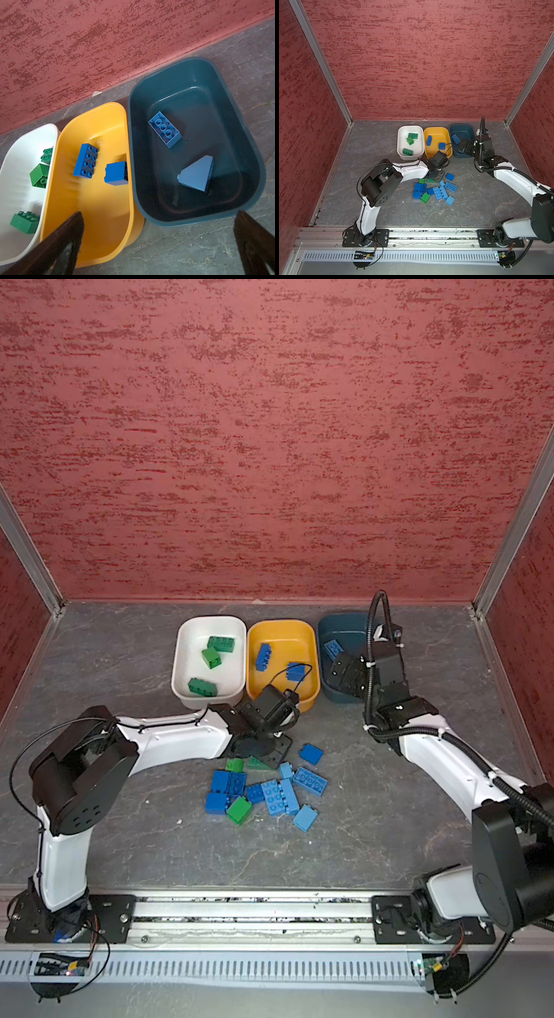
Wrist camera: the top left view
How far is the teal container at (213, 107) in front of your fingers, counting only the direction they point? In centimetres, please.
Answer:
About 21.4 centimetres
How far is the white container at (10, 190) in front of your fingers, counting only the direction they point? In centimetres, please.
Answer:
About 19.9 centimetres
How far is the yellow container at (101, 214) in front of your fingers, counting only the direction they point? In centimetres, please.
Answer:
About 13.0 centimetres
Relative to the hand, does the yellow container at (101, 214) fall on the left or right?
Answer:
Left
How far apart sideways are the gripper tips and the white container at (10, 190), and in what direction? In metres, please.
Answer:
Left by 0.328 metres
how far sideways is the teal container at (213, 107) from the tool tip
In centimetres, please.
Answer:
Right by 10.9 centimetres
